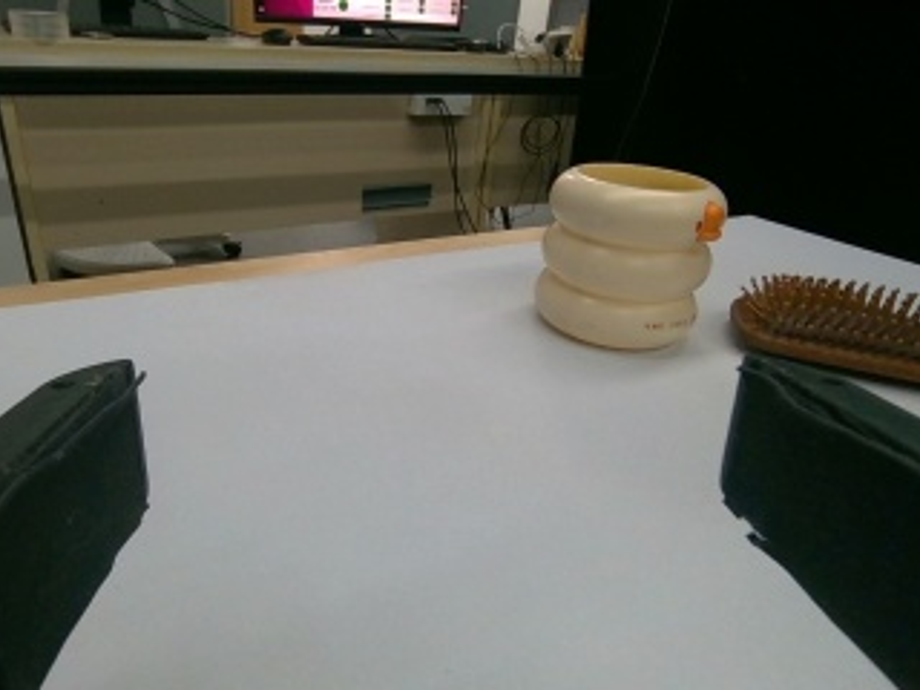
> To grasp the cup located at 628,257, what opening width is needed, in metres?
About 0.095 metres across.
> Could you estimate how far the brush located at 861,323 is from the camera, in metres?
It's roughly 0.371 metres from the lens.
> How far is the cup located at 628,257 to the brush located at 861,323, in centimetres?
Around 15.1 centimetres, point to point.
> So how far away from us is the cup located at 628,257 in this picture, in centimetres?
Somewhere near 35.9 centimetres.
